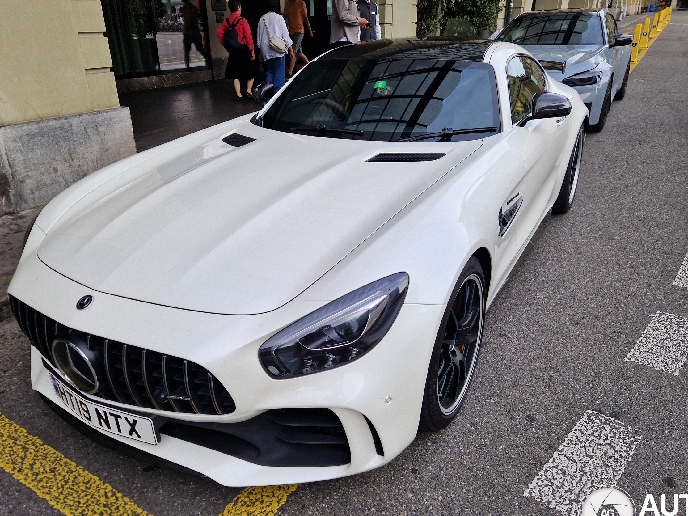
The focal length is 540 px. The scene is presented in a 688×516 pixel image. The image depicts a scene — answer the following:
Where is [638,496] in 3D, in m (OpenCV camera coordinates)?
(1.05, 0.85, 1.96)

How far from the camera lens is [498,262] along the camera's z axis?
250cm

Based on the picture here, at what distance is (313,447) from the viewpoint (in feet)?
5.72

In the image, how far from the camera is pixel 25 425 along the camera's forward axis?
89.6 inches

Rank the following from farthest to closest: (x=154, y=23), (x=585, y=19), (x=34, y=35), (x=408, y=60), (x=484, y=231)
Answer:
(x=154, y=23) > (x=585, y=19) > (x=34, y=35) > (x=408, y=60) > (x=484, y=231)

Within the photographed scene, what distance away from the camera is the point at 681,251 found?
3.91 m

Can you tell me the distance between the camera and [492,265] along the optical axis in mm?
2382

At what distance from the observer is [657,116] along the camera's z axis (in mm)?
8394

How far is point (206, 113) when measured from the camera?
27.0ft

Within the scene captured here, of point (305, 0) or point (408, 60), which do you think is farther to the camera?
point (305, 0)

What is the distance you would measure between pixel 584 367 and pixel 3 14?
15.9 feet

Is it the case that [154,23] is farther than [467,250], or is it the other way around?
[154,23]

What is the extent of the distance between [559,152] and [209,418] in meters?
3.07

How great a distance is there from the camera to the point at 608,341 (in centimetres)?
288

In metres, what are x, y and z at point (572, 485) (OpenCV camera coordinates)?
(0.83, 0.83, 2.00)

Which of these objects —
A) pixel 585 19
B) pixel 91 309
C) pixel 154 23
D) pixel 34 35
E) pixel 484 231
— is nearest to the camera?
pixel 91 309

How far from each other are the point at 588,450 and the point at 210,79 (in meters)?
12.2

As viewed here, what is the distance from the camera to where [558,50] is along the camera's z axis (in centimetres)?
718

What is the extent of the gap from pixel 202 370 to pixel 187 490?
0.65m

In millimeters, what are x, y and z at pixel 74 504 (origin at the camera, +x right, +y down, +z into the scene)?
(-956, 875, 1894)

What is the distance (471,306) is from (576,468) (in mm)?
714

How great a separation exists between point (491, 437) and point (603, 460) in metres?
0.41

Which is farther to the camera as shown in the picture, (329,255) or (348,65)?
(348,65)
